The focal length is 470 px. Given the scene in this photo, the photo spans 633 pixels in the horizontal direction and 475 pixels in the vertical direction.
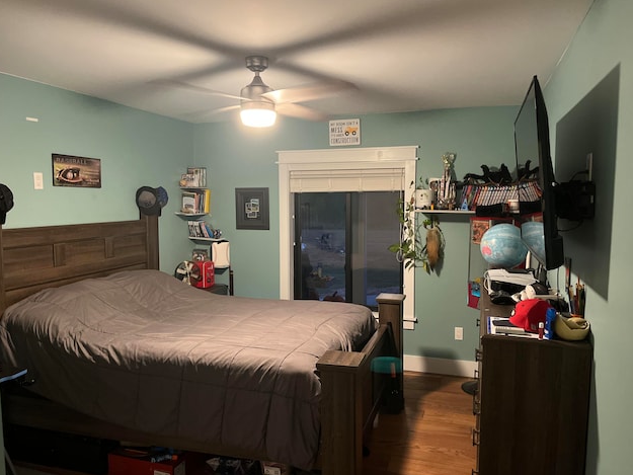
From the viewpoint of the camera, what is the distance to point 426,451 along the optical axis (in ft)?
9.80

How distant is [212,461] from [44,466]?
1.06 meters

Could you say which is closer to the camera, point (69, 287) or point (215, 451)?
point (215, 451)

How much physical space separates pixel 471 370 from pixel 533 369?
101 inches

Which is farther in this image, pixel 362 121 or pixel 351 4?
pixel 362 121

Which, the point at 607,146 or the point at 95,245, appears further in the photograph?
the point at 95,245

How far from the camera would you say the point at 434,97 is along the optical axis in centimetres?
368

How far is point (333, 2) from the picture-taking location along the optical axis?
1.93 metres

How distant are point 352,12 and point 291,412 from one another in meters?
1.88

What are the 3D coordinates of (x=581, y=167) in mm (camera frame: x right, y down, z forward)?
(1157, -305, 2030)

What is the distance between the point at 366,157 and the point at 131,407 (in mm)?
2878

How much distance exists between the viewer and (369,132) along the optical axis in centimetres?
435

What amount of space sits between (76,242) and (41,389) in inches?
44.5

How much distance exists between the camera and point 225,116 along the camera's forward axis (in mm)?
4484

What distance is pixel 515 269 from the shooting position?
3.17 m

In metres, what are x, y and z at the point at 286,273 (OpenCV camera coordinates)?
(-0.31, 0.37, 4.70)

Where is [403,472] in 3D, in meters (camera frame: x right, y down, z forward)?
(0.52, 1.39, 2.76)

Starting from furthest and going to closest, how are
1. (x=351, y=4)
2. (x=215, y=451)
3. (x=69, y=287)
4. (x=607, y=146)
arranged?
(x=69, y=287), (x=215, y=451), (x=351, y=4), (x=607, y=146)

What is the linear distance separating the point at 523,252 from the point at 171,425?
2.39m

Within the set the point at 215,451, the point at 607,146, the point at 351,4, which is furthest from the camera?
the point at 215,451

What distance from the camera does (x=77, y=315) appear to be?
2.95 m

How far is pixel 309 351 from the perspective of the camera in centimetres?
251

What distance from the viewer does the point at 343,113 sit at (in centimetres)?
436
